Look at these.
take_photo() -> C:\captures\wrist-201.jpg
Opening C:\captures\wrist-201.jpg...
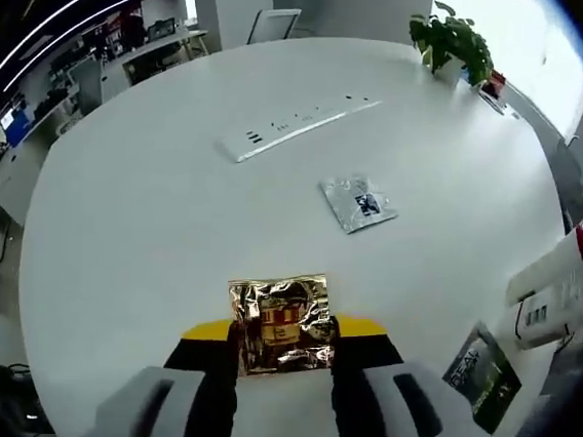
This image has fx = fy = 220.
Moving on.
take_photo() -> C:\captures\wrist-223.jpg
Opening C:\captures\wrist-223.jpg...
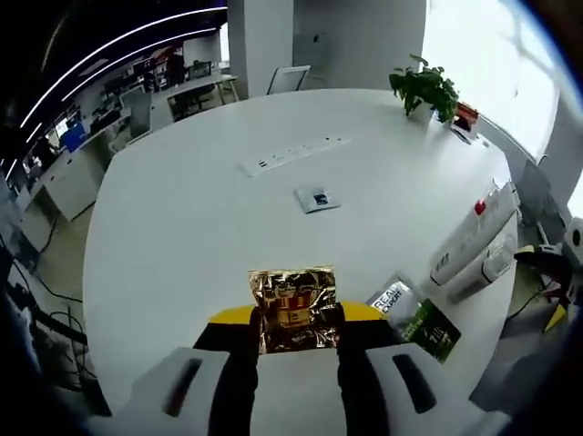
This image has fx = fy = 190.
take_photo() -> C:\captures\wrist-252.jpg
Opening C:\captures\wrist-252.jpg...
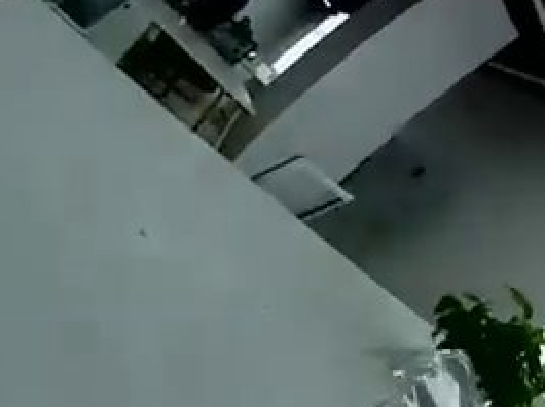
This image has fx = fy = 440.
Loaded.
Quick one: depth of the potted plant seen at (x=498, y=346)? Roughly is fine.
About 87 cm
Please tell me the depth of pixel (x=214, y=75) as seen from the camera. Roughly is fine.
About 248 cm
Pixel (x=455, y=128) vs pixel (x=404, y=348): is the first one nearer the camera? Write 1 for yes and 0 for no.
0
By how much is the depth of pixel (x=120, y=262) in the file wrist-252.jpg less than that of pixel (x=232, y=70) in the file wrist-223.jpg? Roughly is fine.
165 cm
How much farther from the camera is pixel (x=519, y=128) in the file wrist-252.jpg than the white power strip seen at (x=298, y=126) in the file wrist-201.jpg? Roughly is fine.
283 cm
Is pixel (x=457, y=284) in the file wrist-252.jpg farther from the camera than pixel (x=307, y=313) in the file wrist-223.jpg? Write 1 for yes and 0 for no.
1
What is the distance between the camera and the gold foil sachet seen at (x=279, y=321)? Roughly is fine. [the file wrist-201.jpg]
About 11 cm
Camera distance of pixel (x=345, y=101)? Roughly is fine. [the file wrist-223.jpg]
About 78 cm
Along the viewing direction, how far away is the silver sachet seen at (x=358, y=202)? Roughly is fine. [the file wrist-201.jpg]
About 21 cm
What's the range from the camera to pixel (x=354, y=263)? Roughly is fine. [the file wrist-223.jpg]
About 25 cm
